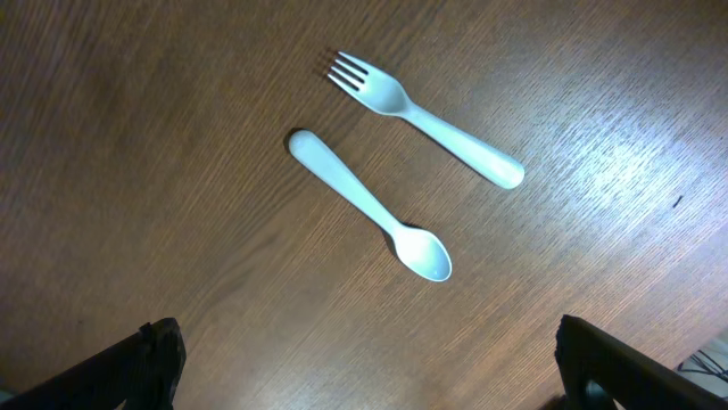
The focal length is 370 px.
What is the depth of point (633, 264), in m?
0.308
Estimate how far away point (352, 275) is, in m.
0.306
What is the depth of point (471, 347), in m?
0.333
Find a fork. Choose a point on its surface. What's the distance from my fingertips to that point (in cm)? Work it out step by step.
Where the fingertips would meet: at (359, 339), depth ≈ 9.5 cm
Fork: at (365, 81), depth ≈ 25.0 cm
Forward = object depth − fingertip depth = 25.0 − 9.5 = 15.5 cm
Right of the fingertips ≈ 0.4 cm
Down from the fingertips ≈ -11.8 cm
Total distance = √(forward² + right² + down²) = √(15.5² + 0.4² + (-11.8)²) = 19.5 cm
